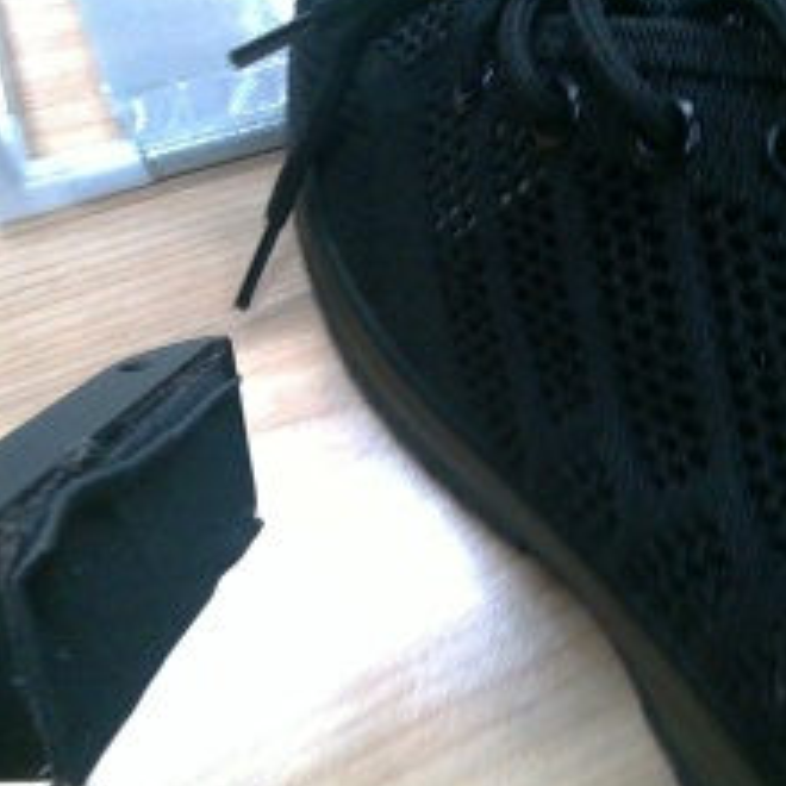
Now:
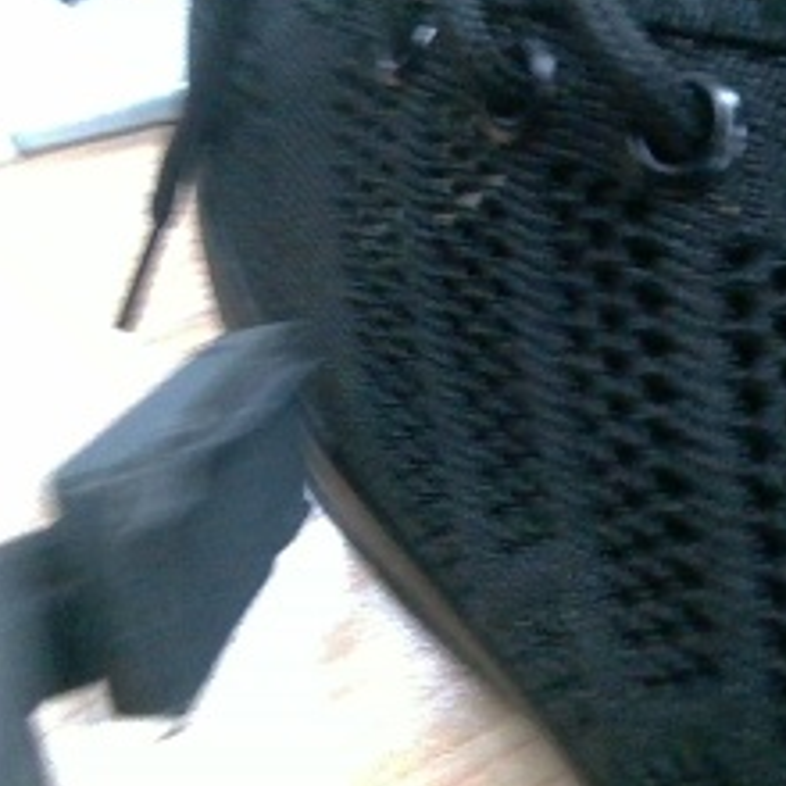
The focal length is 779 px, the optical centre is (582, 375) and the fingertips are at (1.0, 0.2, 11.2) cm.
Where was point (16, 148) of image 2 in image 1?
[152, 172]
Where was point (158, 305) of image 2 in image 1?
[272, 288]
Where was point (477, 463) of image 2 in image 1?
[531, 360]
